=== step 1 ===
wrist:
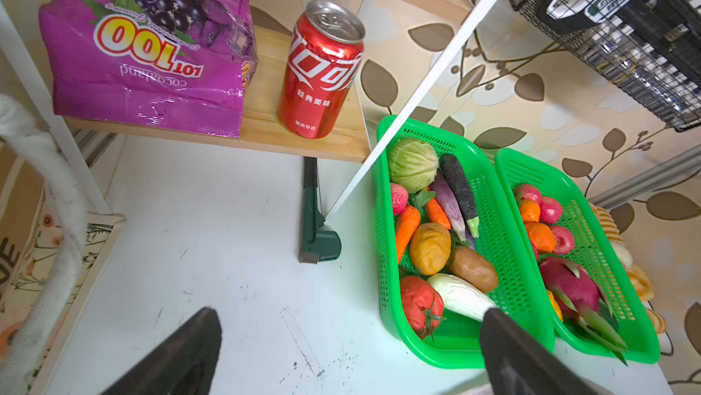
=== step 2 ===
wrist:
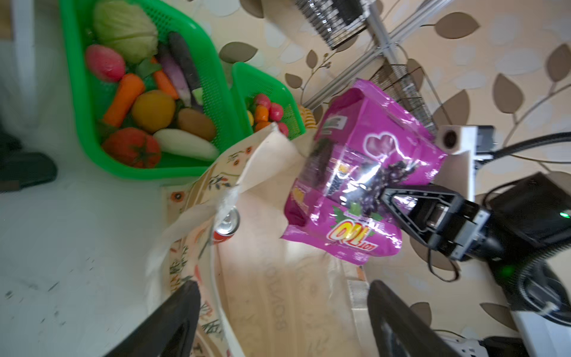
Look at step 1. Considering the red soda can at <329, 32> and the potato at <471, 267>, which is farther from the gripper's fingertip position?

potato

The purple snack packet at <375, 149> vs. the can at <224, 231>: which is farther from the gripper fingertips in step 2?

can

